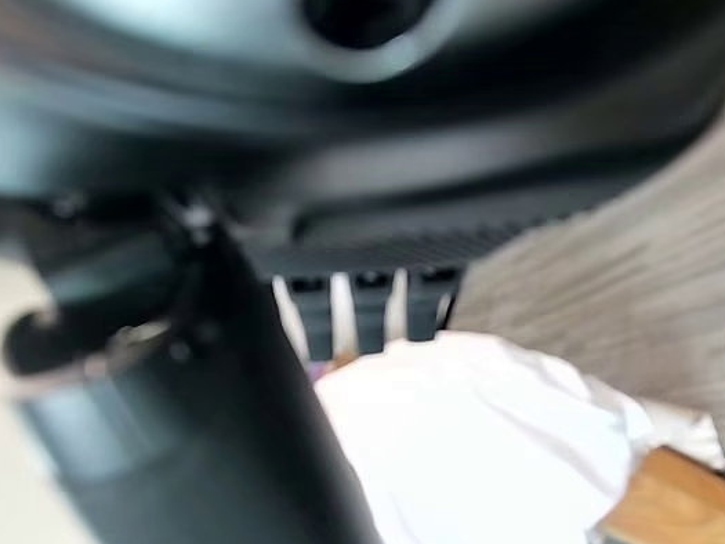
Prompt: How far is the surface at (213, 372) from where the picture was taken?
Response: 6.1 centimetres

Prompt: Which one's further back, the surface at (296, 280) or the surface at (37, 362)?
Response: the surface at (296, 280)

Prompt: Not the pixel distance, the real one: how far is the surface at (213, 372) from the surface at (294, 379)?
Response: 1.6 centimetres

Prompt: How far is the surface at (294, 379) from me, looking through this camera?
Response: 7.3 centimetres

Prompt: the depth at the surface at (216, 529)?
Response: 6.3 centimetres

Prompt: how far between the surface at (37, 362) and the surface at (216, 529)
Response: 3.6 centimetres

